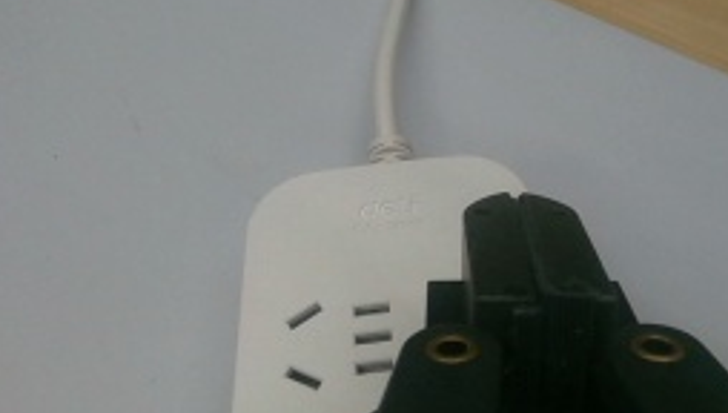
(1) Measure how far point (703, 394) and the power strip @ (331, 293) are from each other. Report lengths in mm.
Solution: approximately 88 mm
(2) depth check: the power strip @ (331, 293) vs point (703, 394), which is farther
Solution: the power strip @ (331, 293)
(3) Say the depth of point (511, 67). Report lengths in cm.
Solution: approximately 21.5 cm
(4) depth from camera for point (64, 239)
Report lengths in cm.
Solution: approximately 19.6 cm
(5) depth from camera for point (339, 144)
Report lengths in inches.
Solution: approximately 8.0 in
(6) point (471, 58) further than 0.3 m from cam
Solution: nope
